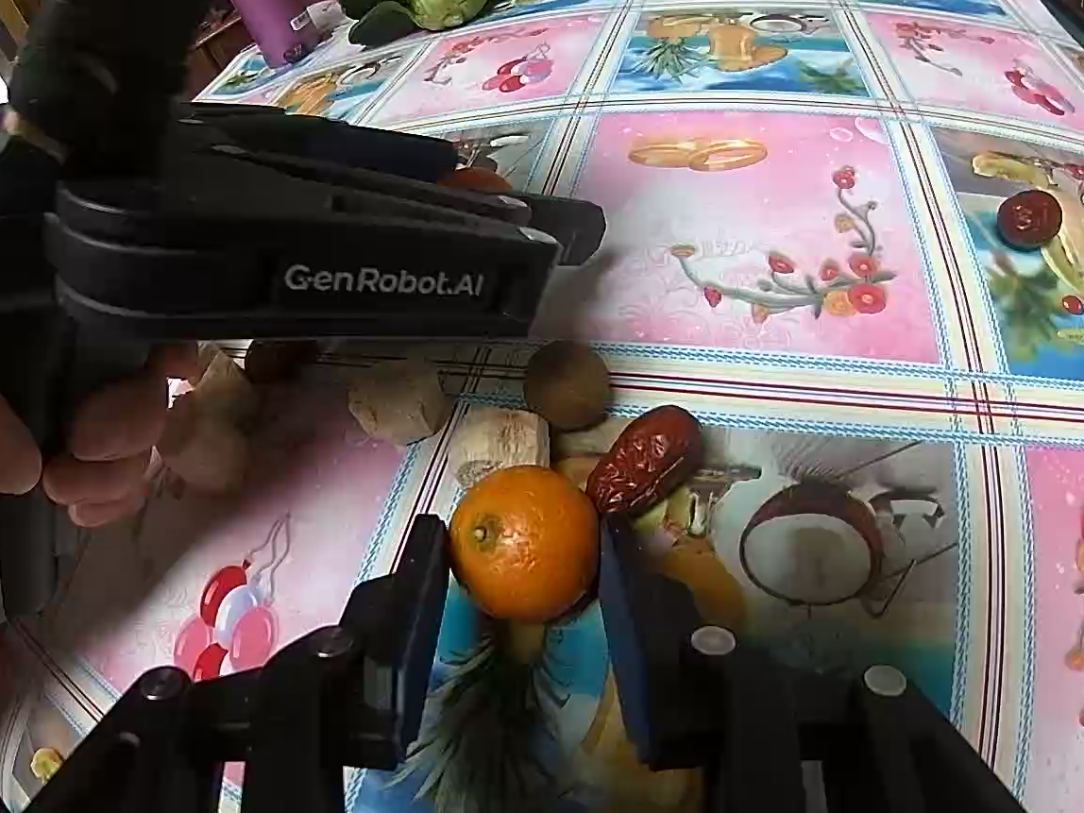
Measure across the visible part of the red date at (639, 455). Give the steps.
Actual span ≈ 1.8 cm
Opposite edges: (621, 430), (669, 495)
Span in the image = √((669 - 621)² + (495 - 430)²) = 81 px
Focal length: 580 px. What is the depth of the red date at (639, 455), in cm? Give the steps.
Depth = focal length × actual span / span in the image = 580 × 1.8 / 81 = 12.9 cm
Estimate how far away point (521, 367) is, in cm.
16.3
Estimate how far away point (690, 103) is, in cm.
22.2
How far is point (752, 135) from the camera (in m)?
0.20
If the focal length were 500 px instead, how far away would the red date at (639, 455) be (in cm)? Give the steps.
Depth = focal length × actual span / span in the image = 500 × 1.8 / 81 = 11.1 cm
